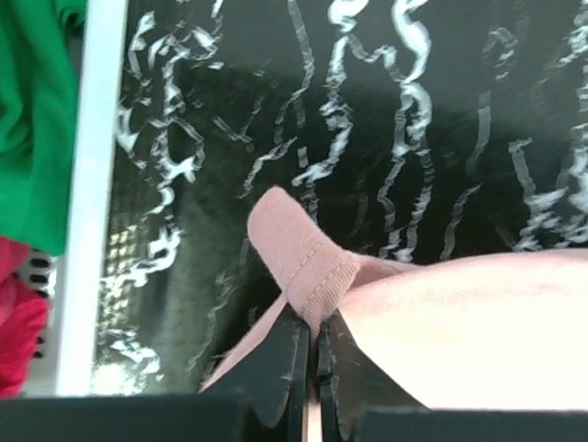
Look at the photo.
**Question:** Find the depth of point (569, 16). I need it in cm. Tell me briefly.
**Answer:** Roughly 33.2cm from the viewpoint.

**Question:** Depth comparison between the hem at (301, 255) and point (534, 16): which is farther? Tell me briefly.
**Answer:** My answer is point (534, 16).

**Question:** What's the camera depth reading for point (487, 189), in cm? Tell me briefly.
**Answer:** Its depth is about 33.9cm.

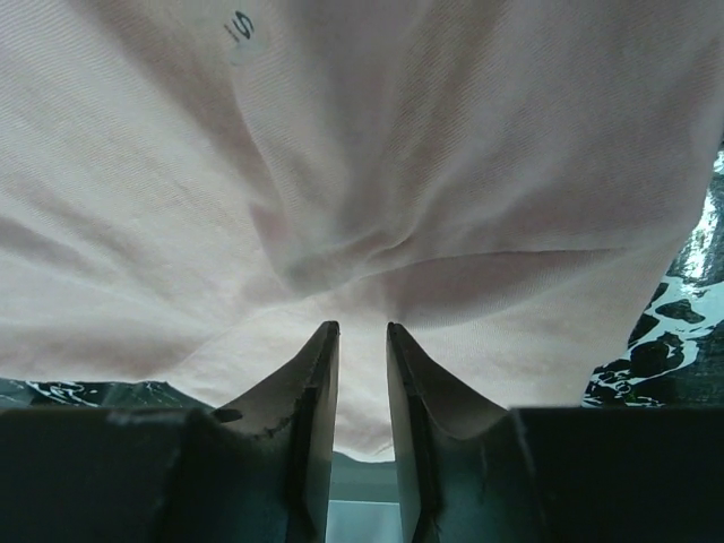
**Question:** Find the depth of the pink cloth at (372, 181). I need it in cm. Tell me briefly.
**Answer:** Roughly 11.4cm from the viewpoint.

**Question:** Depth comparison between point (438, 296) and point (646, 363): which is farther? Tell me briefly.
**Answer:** My answer is point (646, 363).

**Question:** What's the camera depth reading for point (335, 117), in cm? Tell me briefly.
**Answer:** Its depth is about 10.1cm.

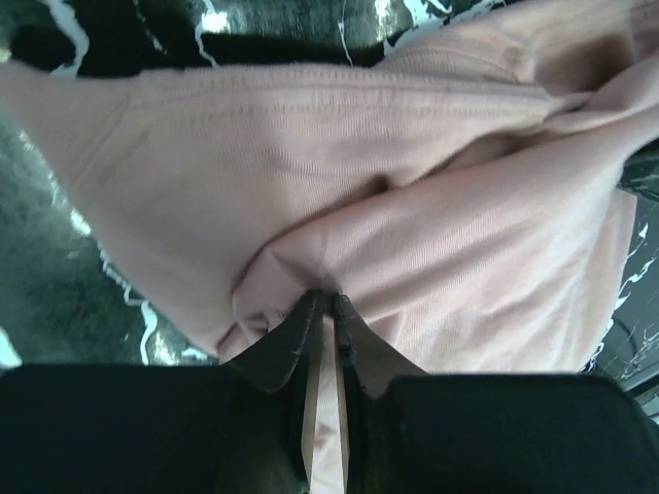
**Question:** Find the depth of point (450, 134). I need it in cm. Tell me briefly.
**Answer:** Roughly 11.8cm from the viewpoint.

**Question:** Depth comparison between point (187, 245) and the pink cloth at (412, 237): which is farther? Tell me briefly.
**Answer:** My answer is the pink cloth at (412, 237).

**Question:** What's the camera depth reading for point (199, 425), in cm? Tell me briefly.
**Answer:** Its depth is about 3.4cm.

